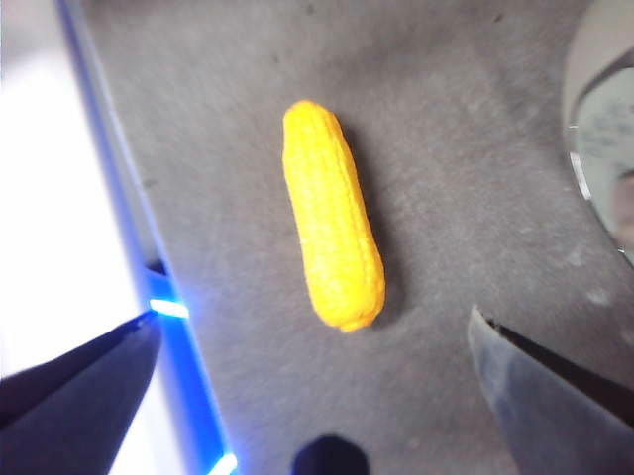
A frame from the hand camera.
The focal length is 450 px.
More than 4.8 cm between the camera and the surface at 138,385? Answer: yes
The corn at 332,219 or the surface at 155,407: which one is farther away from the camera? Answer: the surface at 155,407
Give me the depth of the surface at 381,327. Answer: 25.1 cm
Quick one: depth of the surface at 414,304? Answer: 25.0 cm
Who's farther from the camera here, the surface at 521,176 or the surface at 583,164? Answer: the surface at 521,176
